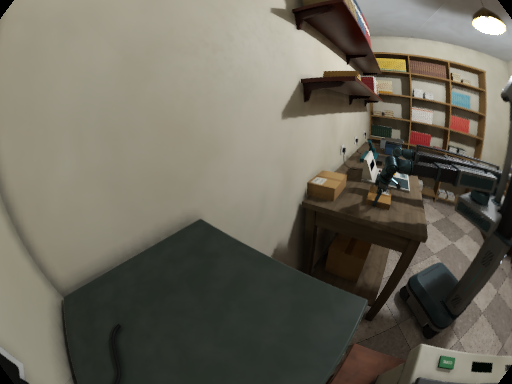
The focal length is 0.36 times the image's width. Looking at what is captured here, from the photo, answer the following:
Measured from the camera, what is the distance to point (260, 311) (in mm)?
236

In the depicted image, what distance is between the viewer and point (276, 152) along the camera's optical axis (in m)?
0.743

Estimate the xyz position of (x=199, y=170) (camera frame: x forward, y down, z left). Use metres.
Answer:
(0.492, -0.059, 0.155)

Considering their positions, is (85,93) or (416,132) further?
(416,132)

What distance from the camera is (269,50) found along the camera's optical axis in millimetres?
571

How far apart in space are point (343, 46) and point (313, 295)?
5.364 feet

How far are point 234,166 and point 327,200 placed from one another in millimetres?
620

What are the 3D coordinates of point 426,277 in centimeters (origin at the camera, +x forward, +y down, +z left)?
(89.3, 65.9, -131.4)

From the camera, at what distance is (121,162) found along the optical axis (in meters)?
0.327

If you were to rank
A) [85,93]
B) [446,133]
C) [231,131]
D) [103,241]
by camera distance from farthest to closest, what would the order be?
[446,133]
[231,131]
[103,241]
[85,93]

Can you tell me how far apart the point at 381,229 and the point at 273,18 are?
1056mm

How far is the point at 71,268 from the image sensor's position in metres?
0.250

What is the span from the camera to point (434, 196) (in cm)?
209.0

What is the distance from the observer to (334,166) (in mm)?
1375

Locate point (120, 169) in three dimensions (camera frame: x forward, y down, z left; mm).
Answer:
(328, -49, 294)

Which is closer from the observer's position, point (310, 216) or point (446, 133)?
point (310, 216)

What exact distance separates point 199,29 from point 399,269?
1311 mm

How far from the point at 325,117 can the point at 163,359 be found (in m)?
1.281

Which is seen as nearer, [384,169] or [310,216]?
[384,169]

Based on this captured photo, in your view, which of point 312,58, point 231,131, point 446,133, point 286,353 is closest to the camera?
point 286,353

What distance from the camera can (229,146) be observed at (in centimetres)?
55.3

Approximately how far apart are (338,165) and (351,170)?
0.444 feet

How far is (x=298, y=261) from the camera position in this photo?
1.235m
